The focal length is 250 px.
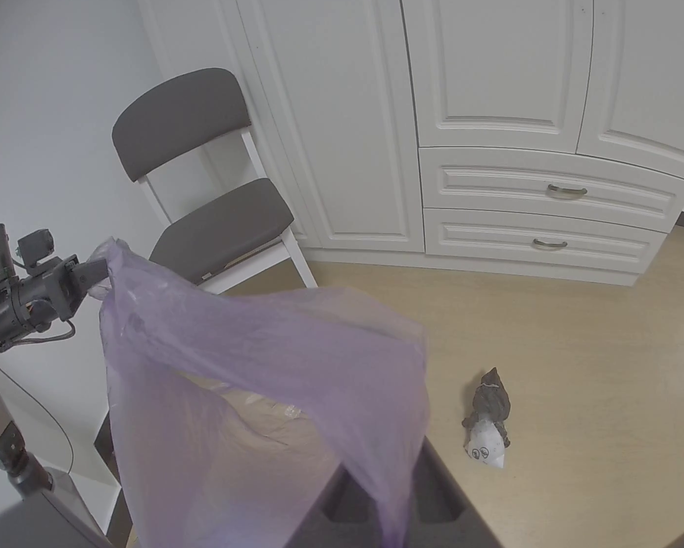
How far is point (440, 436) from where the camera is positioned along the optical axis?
49.7 centimetres

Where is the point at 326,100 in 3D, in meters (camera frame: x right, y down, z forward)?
(-0.053, -0.447, 0.596)

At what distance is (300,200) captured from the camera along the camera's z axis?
876 mm

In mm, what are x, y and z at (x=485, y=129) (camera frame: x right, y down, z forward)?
(323, -348, 494)

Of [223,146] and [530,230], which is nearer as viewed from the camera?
[530,230]

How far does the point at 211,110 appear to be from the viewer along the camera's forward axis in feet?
2.003

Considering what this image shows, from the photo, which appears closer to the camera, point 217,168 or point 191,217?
point 191,217

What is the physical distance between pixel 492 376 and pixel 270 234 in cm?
57.0

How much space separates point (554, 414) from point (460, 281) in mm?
509

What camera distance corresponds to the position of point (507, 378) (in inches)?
21.09

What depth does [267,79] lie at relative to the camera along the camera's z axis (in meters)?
0.600

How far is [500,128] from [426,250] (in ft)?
1.479

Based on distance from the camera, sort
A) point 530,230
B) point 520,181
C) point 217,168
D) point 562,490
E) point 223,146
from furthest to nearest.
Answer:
point 217,168
point 223,146
point 530,230
point 520,181
point 562,490

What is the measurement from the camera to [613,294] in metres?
0.564

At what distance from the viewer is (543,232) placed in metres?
0.595

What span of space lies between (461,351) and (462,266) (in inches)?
12.84

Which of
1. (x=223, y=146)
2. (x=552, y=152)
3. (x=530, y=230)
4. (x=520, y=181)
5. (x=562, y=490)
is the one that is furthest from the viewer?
(x=223, y=146)

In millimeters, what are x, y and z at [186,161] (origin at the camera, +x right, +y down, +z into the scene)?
(-623, -444, 907)

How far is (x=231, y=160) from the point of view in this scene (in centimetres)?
84.0

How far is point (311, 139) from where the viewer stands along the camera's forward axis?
693 mm

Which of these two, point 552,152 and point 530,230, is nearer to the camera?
point 552,152

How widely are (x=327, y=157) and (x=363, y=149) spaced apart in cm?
11.7

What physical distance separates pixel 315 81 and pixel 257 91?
185mm
